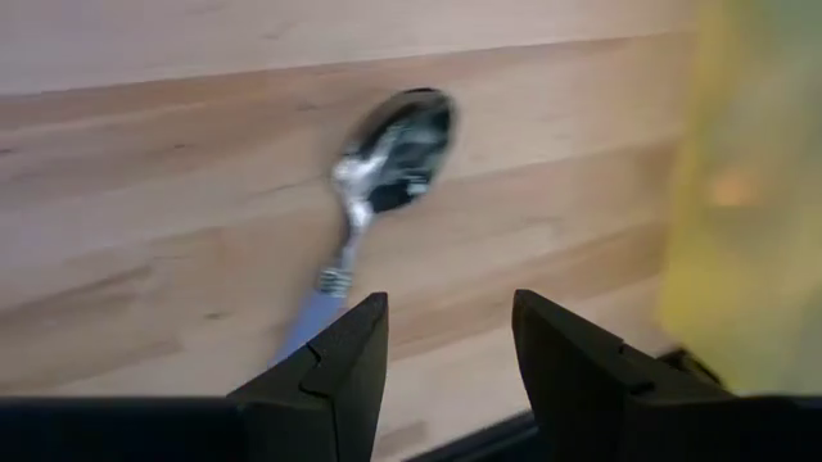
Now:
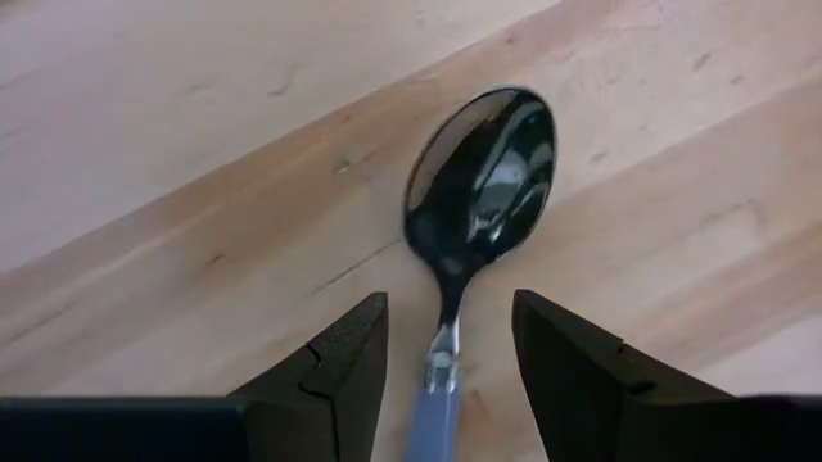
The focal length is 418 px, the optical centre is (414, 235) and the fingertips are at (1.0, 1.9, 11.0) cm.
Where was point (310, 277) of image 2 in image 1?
[250, 185]
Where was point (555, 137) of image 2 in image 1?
[452, 134]
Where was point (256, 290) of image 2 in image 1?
[201, 183]
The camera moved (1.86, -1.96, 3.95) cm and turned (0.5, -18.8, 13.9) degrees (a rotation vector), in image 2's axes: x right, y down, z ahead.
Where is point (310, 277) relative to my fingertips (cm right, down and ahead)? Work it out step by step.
Match in image 1: (250, 185)
Lens distortion: small
Without the rotation = (250, 185) rotated by (-0.5, 18.8, -13.9) degrees = (388, 214)
Parallax in x = 388 - 310 = 78 px
Pixels from centre = 388 - 414 = -26 px
Depth = (focal length * move right - pixels from centre * move ahead) / parallax = (418 * 1.86 - (-26) * 3.95) / 78 = (777.48 - (-102.7)) / 78 = 880.18 / 78 = 11.3 cm
Right of the camera = (x - centre x) * depth / focal length = (310 - 414) * 11.3 / 418 = -2.8 cm
Down from the camera = (y - centre y) * depth / focal length = (277 - 235) * 11.3 / 418 = 1.1 cm
From the fingertips = (right, down, depth) - fingertips = (-2.8, 1.1, 11.3) - (1.0, 1.9, 11.0) = (-3.8, -0.8, 0.3) cm
Between the fingers? maybe
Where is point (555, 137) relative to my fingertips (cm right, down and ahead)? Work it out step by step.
Match in image 1: (452, 134)
Lens distortion: small
Without the rotation = (452, 134) rotated by (-0.5, 18.8, -13.9) degrees = (570, 106)
Parallax in y = 106 - 137 = -31 px
Pixels from centre = 106 - 235 = -129 px
Depth = (focal length * move down - pixels from centre * move ahead) / parallax = (418 * (-1.96) - (-129) * 3.95) / (-31) = (-819.28 - (-509.55)) / (-31) = -309.73 / (-31) = 10.0 cm
Right of the camera = (x - centre x) * depth / focal length = (555 - 414) * 10.0 / 418 = 3.4 cm
Down from the camera = (y - centre y) * depth / focal length = (137 - 235) * 10.0 / 418 = -2.3 cm
From the fingertips = (right, down, depth) - fingertips = (3.4, -2.3, 10.0) - (1.0, 1.9, 11.0) = (2.4, -4.2, -1.0) cm
Between the fingers? no
